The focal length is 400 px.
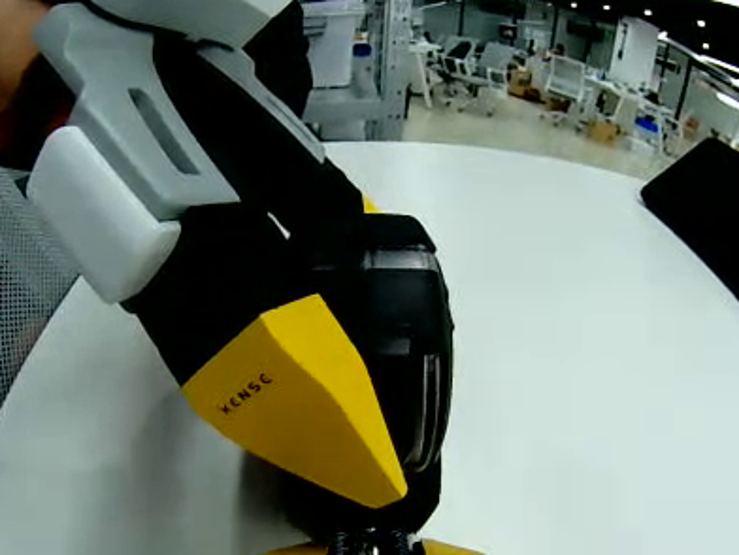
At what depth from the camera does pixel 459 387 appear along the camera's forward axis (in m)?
0.173

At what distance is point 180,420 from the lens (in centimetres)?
15.6

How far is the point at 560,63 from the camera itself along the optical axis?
3369mm

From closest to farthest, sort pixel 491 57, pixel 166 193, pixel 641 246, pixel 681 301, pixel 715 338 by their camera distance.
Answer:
pixel 166 193
pixel 715 338
pixel 681 301
pixel 641 246
pixel 491 57

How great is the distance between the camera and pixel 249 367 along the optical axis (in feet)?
0.220

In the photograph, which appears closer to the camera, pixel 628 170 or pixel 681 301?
pixel 681 301

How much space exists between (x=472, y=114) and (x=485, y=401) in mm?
3766

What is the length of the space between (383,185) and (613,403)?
266mm

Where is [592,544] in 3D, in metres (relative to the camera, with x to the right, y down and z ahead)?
(0.088, 0.099, 0.111)

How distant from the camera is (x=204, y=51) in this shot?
0.097m

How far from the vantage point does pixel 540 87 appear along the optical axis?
3.782 meters

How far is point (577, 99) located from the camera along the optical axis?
3.399m

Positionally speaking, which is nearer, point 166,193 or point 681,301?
point 166,193

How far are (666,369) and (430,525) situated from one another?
0.174 meters

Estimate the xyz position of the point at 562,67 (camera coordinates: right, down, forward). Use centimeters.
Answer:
(193.2, -225.9, 337.9)

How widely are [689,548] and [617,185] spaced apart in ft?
1.472

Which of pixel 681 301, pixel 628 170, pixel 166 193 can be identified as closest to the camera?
pixel 166 193

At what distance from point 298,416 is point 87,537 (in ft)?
0.412

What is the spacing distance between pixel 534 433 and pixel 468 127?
3.240 m

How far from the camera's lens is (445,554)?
0.273 feet

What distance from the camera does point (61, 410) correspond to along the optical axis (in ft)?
0.494

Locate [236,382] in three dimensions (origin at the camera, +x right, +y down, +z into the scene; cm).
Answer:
(-2.4, 1.8, 6.8)

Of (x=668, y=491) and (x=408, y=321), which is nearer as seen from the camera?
(x=408, y=321)
